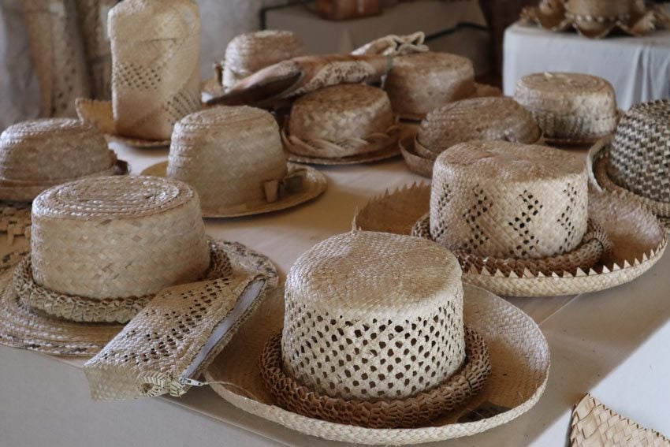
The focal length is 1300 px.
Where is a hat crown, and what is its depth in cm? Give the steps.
Pixel: (374, 315)
Edge pixels: (284, 328), (462, 304)
Size in pixels = sqrt((462 - 284)^2 + (328 - 304)^2) = 180 px
Physical size ≈ 16.2 cm
Depth = focal length * physical size / size in pixels = 1300 * 16.2 / 180 = 117.0 cm
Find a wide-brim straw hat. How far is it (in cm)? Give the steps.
Pixel: (508, 276)
Edge pixels: (354, 224), (659, 257)
Size in pixels = sqrt((659 - 354)^2 + (257 - 224)^2) = 307 px
Physical size ≈ 34.6 cm
Depth = focal length * physical size / size in pixels = 1300 * 34.6 / 307 = 146.5 cm
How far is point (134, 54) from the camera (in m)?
1.818
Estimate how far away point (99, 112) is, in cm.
197.4
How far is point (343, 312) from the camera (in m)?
1.143
